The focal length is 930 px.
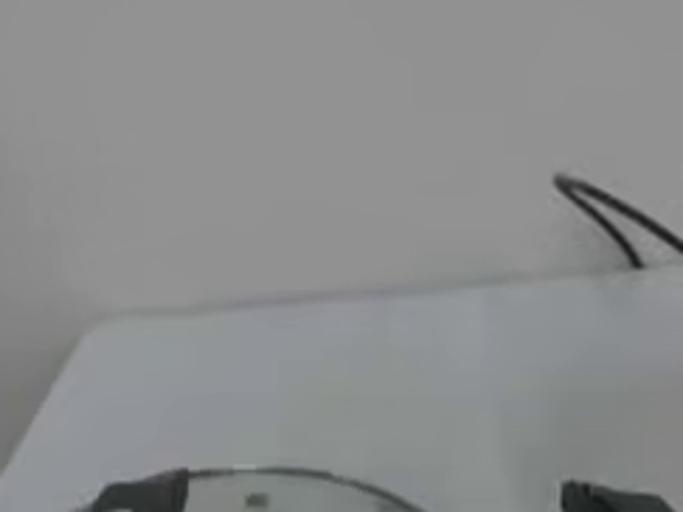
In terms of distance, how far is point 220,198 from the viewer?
0.727 m

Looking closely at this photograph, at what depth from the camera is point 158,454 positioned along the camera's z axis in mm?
582

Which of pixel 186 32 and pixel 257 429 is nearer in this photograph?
pixel 257 429

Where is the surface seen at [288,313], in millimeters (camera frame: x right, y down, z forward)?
(-43, 46, 742)

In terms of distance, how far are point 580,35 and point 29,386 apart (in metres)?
0.533

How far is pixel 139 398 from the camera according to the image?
2.122 feet

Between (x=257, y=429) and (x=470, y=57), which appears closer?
(x=257, y=429)

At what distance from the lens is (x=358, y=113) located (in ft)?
2.300

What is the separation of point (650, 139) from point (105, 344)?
451 mm

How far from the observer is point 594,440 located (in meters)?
0.550

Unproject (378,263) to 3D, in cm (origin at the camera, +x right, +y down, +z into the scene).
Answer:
(2.9, 0.6, 74.9)

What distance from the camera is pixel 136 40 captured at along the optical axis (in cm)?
68.0

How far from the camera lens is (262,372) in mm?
660

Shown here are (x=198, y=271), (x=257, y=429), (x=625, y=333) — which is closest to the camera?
(x=257, y=429)

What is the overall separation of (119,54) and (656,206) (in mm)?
429

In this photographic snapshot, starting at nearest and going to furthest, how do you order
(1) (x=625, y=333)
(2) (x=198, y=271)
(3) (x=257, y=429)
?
(3) (x=257, y=429)
(1) (x=625, y=333)
(2) (x=198, y=271)

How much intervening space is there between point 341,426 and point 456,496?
100mm

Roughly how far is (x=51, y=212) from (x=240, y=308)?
0.168 meters

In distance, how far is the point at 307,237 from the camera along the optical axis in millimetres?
740

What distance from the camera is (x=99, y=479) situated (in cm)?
56.4

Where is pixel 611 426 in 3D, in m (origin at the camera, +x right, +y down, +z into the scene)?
(0.163, 0.103, 0.560)

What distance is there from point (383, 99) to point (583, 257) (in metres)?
0.207
